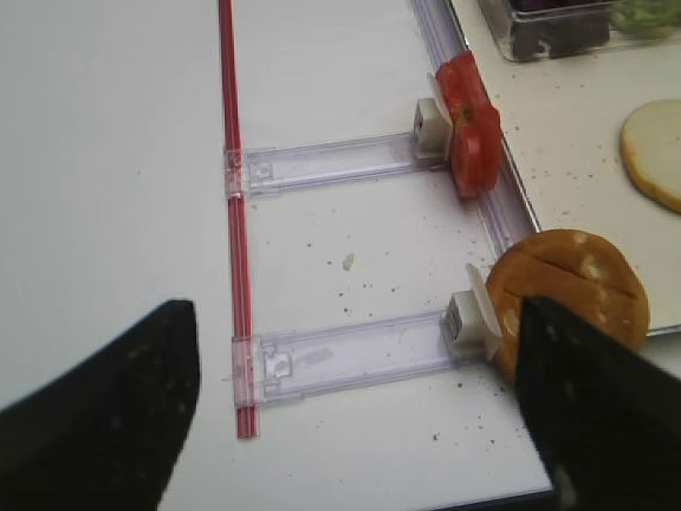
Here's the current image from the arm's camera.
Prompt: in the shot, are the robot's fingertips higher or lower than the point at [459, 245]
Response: In the shot, the robot's fingertips appear lower than the point at [459, 245].

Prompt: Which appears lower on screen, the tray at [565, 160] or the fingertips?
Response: The fingertips are lower in the image.

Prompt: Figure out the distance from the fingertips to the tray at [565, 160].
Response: About 12.7 inches from the tray at [565, 160].

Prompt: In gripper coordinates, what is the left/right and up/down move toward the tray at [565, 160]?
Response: You'd move 5.8 inches right and 1.9 inches down.

